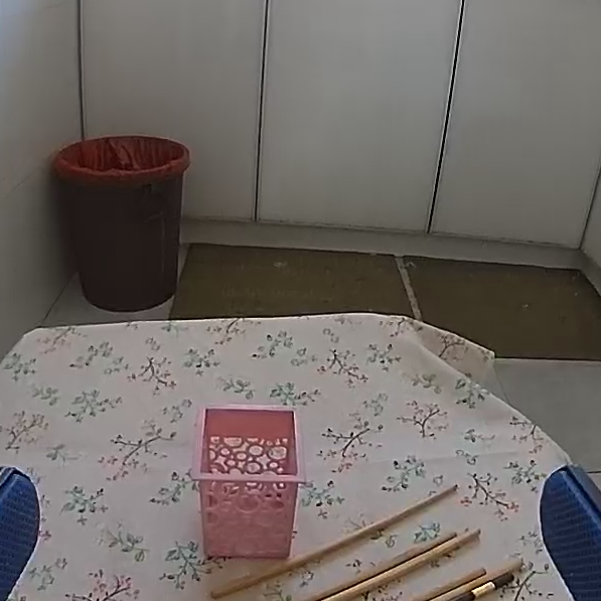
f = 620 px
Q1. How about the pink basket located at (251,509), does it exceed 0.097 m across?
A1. nope

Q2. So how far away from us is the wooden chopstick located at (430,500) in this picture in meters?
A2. I'd estimate 0.511 m.

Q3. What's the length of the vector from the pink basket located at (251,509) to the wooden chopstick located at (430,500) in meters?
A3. My estimate is 0.174 m.

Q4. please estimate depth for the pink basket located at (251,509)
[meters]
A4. Looks like 0.424 m.

